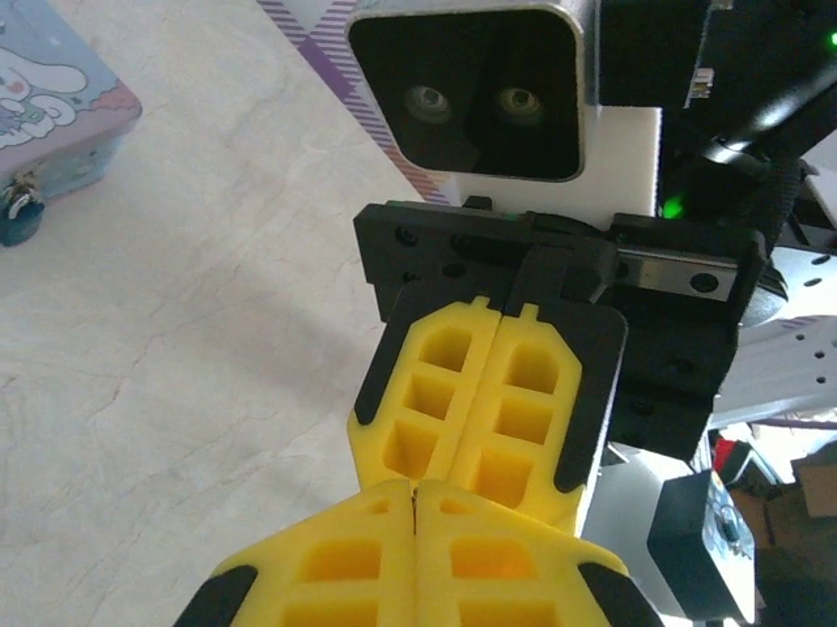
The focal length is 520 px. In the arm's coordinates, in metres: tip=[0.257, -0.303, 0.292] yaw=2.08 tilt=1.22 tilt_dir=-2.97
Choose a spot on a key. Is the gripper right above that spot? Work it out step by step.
Key: at (413, 502)
Where the gripper would land: (50, 624)
Gap right in the image ≈ -0.009 m, after correcting for the viewing angle (in raw pixels, the point is right of the landing spot)
Gap up in the image ≈ -0.002 m
Image right, in the arm's axes = (cos(yaw), sin(yaw)) = (cos(2.08), sin(2.08)) = (-0.487, 0.873)
Image up, in the arm's axes = (-sin(yaw), cos(yaw)) = (-0.873, -0.487)
Move = gap right × image right + gap up × image up = -0.009 × (-0.487, 0.873) + (-0.002) × (-0.873, -0.487) = (0.006, -0.007) m
Goal = tip + move = (0.257, -0.303) + (0.006, -0.007) = (0.263, -0.310) m
Distance to move = √(0.006² + (-0.007)²) = 0.009 m
Lined up (within 0.02 m)? 0.009 < 0.02, so yes
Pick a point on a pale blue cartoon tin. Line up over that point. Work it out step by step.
Pale blue cartoon tin: at (52, 98)
Where the gripper would land: (50, 624)
Gap right in the image ≈ -0.109 m
Gap up in the image ≈ 0.248 m
Image right, in the arm's axes = (cos(yaw), sin(yaw)) = (cos(2.08), sin(2.08)) = (-0.487, 0.873)
Image up, in the arm's axes = (-sin(yaw), cos(yaw)) = (-0.873, -0.487)
Move = gap right × image right + gap up × image up = -0.109 × (-0.487, 0.873) + 0.248 × (-0.873, -0.487) = (-0.163, -0.216) m
Goal = tip + move = (0.257, -0.303) + (-0.163, -0.216) = (0.094, -0.519) m
Distance to move = √((-0.163)² + (-0.216)²) = 0.271 m
Lined up to begin with (within 0.02 m)? 0.271 ≥ 0.02, so no
